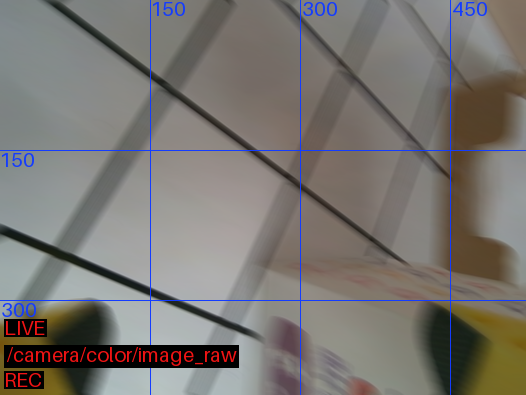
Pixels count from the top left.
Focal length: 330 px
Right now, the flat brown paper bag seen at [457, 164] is 28.4 centimetres from the gripper tips.
